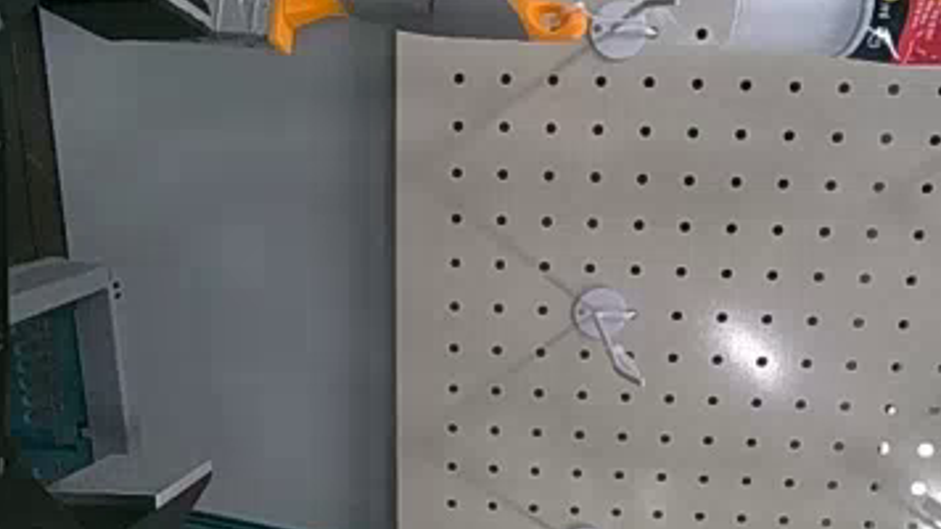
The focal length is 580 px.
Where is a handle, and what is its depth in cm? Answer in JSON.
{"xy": [426, 9], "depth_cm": 26.0}
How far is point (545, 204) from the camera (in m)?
0.364
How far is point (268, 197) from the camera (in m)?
0.405
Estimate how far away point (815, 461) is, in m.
0.386
